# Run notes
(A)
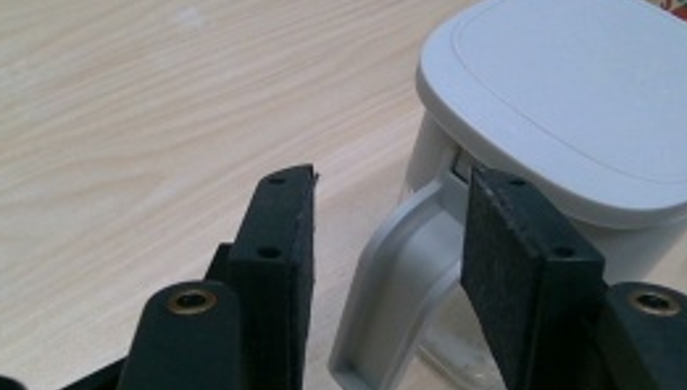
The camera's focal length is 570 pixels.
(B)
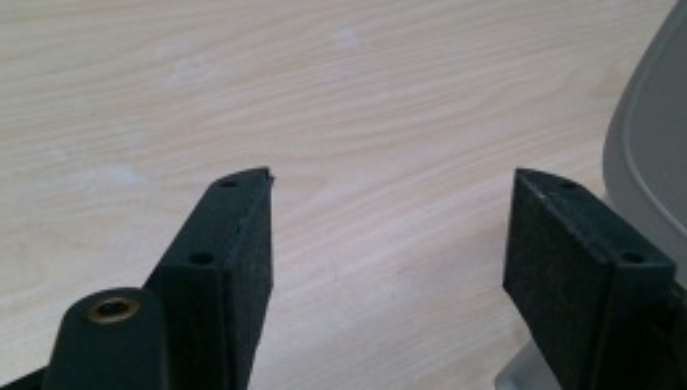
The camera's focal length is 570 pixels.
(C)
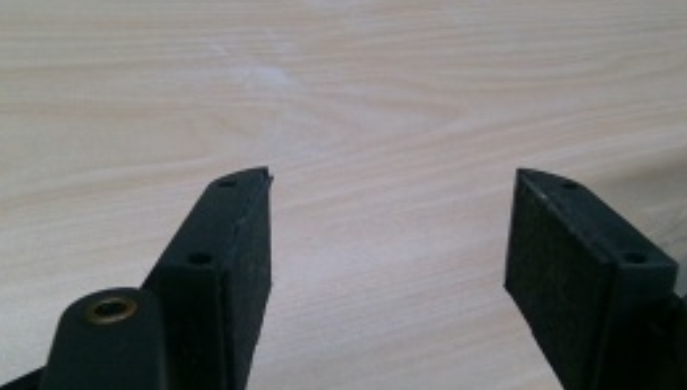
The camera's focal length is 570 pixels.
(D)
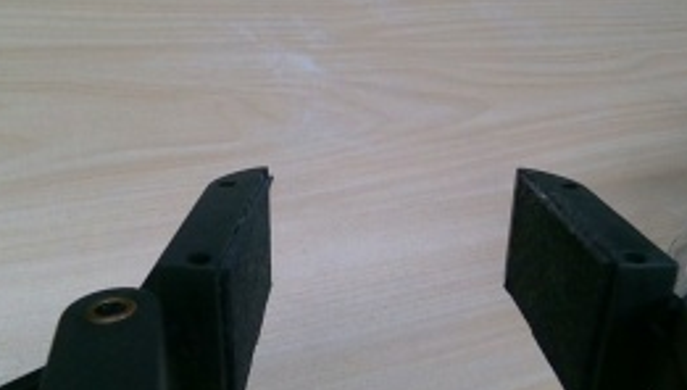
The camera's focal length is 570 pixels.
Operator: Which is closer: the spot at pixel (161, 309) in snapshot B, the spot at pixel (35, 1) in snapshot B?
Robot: The spot at pixel (161, 309) in snapshot B.
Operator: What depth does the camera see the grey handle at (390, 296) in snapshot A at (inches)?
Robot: About 5.6 inches.
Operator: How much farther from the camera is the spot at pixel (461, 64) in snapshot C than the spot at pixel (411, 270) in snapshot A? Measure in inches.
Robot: 6.9 inches.
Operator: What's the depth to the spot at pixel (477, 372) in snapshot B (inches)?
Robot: About 8.7 inches.
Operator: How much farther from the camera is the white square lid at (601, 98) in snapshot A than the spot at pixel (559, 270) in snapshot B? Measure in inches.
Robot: 1.5 inches.
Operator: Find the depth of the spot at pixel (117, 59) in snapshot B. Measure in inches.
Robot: About 12.1 inches.
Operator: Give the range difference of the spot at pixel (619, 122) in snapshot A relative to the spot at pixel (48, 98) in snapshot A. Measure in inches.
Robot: About -6.0 inches.
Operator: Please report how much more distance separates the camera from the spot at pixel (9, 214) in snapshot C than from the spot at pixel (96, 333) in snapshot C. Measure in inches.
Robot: About 5.1 inches.
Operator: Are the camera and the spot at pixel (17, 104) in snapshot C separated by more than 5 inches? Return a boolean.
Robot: True
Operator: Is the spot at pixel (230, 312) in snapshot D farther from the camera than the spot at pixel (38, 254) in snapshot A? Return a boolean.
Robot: False
